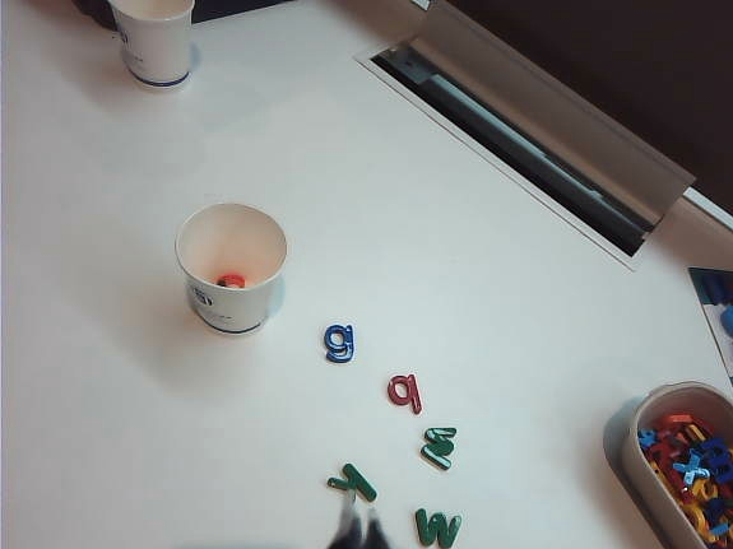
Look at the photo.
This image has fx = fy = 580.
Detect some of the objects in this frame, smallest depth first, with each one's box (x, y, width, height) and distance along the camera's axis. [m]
- white paper cup: [176, 203, 111, 131], 0.425 m
- green letter: [421, 428, 35, 42], 0.433 m
- white paper cup: [108, 0, 86, 88], 0.498 m

